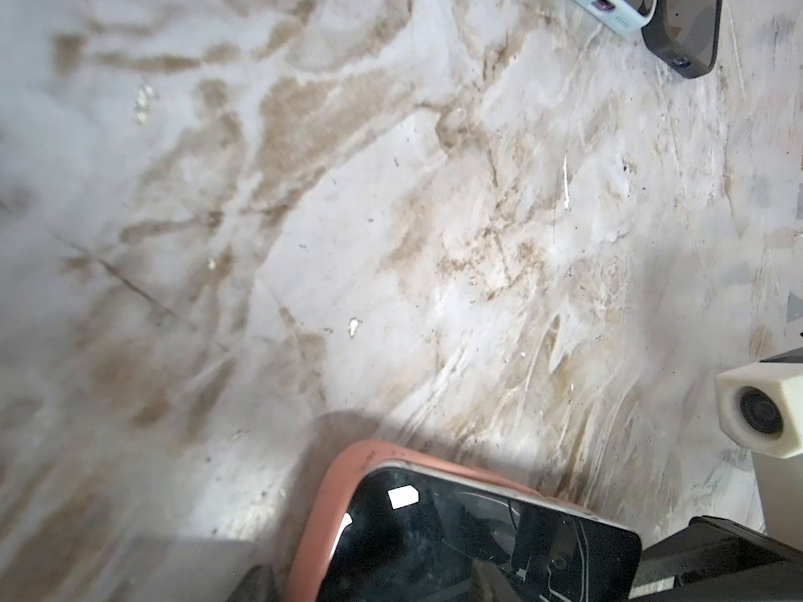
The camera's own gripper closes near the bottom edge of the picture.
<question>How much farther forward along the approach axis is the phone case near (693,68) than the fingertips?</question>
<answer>18.9 centimeters</answer>
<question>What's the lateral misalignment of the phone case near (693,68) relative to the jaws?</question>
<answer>right: 16.3 centimeters</answer>
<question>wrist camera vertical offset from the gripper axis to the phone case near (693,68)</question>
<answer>up: 11.2 centimeters</answer>
